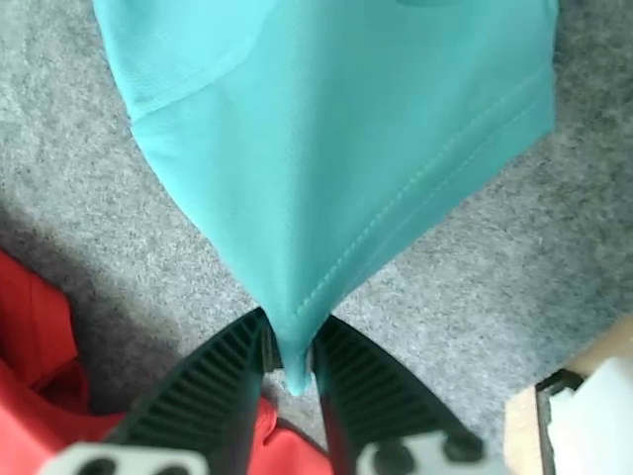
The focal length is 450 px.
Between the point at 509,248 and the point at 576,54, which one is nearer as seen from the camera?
the point at 576,54

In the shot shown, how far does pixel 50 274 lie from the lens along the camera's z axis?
0.229 meters

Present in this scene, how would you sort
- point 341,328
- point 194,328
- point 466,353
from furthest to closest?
point 194,328, point 466,353, point 341,328

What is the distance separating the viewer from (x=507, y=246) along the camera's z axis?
0.178 m

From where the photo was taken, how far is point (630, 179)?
16.2 centimetres

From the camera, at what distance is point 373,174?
142 mm

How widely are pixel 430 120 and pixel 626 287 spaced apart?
10.5 centimetres

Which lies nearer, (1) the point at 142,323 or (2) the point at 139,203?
(2) the point at 139,203

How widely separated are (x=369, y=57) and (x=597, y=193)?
100 mm

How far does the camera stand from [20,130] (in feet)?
0.682

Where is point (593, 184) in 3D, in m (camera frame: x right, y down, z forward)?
(0.103, -0.020, 0.165)

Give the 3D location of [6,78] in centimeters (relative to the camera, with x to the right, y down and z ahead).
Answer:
(-13.9, -7.2, 20.1)

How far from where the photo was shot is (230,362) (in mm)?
105

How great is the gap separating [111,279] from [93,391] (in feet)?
0.234

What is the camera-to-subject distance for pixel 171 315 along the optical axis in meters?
0.222

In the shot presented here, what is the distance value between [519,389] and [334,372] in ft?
0.410

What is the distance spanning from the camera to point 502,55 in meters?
0.143

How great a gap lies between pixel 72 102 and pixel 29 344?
0.111m

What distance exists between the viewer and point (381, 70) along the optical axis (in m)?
0.140

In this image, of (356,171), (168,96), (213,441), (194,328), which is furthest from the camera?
(194,328)

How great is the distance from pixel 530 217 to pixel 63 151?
0.204m

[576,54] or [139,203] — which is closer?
[576,54]

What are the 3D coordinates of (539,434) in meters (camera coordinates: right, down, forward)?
(0.100, 0.087, 0.200)
